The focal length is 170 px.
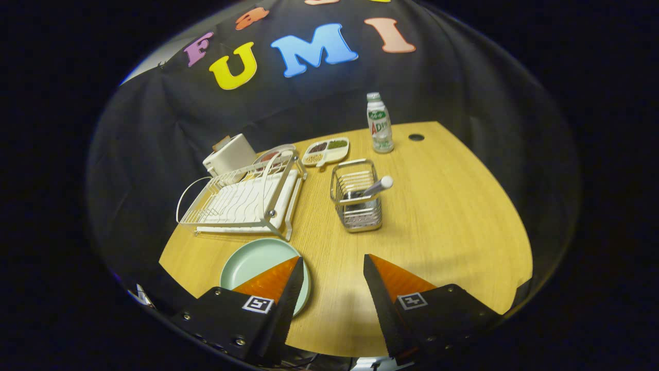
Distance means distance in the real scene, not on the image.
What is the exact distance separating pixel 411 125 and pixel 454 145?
0.238 meters

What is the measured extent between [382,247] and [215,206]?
1.855ft

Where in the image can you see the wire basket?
[357,202]

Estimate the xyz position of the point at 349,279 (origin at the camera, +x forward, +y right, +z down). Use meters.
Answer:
(0.229, 0.023, 0.153)

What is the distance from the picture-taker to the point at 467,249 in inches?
7.74

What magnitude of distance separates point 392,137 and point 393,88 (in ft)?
1.023

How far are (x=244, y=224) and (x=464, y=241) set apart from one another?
41.0cm

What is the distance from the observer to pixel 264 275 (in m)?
0.100

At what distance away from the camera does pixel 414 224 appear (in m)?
0.272

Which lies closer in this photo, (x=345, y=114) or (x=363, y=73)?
(x=363, y=73)

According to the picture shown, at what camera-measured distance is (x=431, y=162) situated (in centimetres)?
38.6

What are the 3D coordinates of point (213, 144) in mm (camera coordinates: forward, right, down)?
(849, -790, -357)

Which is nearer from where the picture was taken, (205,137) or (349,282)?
(349,282)

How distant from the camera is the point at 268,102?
26.41 inches

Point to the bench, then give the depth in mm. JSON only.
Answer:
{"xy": [437, 221], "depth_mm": 259}

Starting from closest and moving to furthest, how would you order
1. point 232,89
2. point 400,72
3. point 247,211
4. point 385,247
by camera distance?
point 385,247 → point 247,211 → point 400,72 → point 232,89

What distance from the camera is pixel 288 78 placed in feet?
1.895

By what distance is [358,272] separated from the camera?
234mm

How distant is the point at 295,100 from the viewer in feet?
2.183
